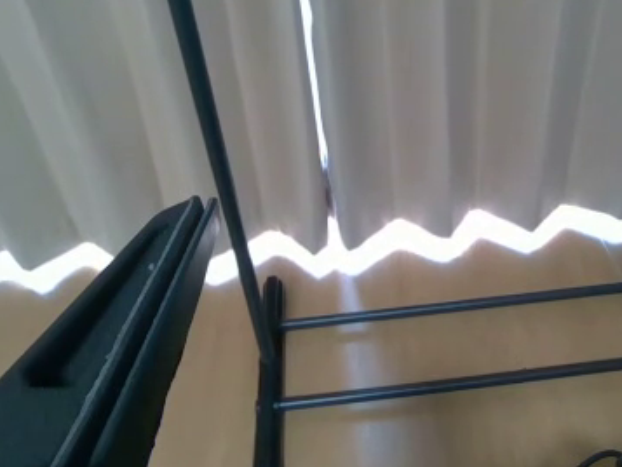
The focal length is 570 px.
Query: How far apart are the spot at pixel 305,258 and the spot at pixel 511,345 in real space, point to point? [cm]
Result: approx 42.4 cm
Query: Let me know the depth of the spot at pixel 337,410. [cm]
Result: It's about 86.8 cm away.
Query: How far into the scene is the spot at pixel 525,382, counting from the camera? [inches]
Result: I'd say 33.4 in.
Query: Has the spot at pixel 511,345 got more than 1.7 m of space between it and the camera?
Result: no
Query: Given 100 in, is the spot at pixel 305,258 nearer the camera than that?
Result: yes
